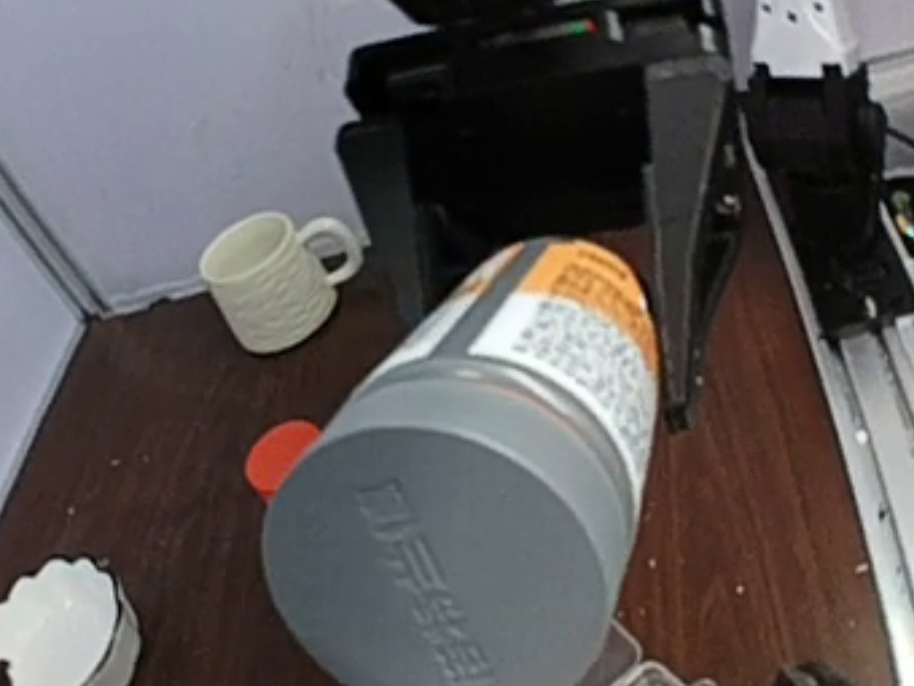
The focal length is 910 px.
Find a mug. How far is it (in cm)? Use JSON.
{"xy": [272, 291], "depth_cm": 75.1}
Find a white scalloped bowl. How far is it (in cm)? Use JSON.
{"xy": [65, 633], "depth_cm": 60.1}
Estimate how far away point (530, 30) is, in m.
0.22
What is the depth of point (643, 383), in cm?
16.1
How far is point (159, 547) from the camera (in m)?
0.66
